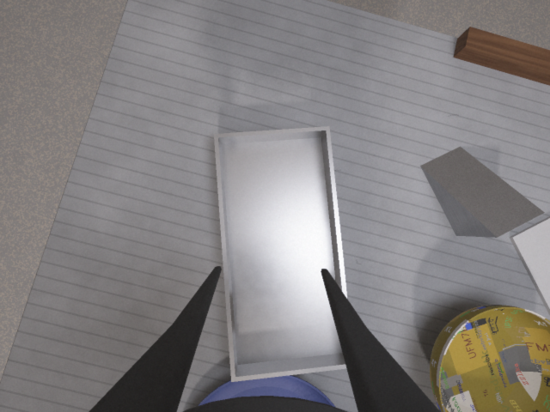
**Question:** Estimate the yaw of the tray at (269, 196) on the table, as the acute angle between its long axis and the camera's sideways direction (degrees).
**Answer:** 85

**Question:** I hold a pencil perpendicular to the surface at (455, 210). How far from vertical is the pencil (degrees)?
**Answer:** 90

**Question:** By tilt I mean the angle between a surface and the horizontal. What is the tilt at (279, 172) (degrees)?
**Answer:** 0

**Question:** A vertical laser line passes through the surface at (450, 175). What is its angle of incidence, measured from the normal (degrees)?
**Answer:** 31

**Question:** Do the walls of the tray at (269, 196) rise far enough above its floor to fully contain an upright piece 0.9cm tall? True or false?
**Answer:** True.

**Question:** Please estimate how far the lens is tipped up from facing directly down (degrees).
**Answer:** 5

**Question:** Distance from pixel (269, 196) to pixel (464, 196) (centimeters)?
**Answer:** 15.5

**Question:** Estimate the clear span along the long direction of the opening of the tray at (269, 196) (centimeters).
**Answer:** 17.8

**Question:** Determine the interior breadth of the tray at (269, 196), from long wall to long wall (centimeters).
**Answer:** 8.5

